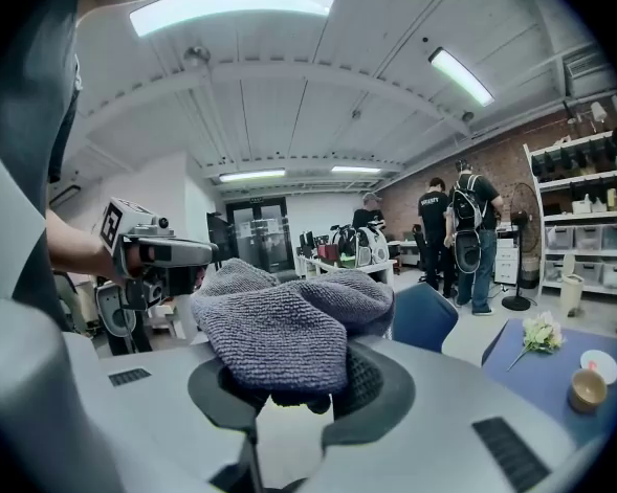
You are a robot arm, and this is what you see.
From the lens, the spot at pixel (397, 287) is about 2.93 m away.
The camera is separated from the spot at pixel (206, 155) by 2.42 m.
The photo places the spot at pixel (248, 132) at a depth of 2.14 m.
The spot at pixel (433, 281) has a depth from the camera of 2.13 m.
